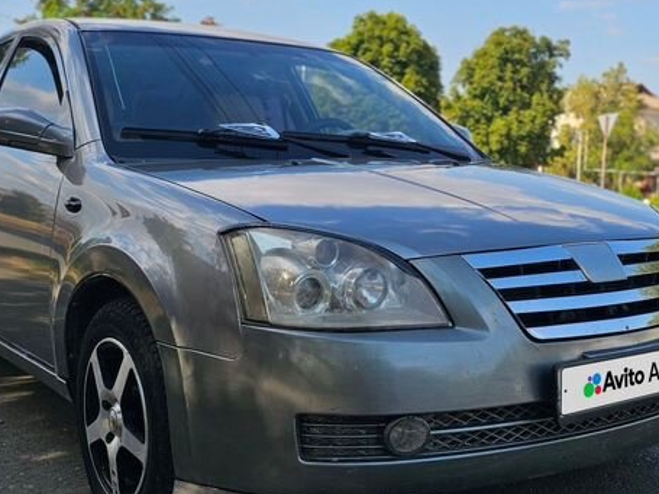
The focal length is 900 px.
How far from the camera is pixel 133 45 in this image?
3.44 metres

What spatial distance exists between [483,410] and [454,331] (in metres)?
0.22

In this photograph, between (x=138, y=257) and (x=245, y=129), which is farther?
(x=245, y=129)

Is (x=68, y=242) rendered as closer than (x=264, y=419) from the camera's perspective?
No

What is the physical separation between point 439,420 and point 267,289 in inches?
20.9

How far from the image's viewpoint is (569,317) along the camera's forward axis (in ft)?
7.65

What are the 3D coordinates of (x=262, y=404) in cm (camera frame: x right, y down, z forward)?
(-16, 38, 220)

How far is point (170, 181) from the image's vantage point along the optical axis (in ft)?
8.60

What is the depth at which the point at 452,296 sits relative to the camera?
2224 millimetres

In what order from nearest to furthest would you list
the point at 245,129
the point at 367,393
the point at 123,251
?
the point at 367,393 < the point at 123,251 < the point at 245,129

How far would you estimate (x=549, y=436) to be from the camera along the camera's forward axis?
2325 millimetres

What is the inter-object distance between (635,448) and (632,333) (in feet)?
1.11

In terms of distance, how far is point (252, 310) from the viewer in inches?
87.2

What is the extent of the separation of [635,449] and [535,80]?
39.3 meters

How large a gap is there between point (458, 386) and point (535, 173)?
1.40 m

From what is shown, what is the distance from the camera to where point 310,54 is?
4013 mm

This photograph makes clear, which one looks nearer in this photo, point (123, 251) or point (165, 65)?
point (123, 251)

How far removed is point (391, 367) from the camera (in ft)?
7.03

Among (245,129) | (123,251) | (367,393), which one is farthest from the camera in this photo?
(245,129)

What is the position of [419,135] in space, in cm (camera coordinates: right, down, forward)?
(37, -45, 367)

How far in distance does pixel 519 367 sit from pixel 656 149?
250 ft

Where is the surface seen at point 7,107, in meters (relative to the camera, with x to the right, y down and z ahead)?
(-1.26, -0.54, 3.50)

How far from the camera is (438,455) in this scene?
2.22 metres
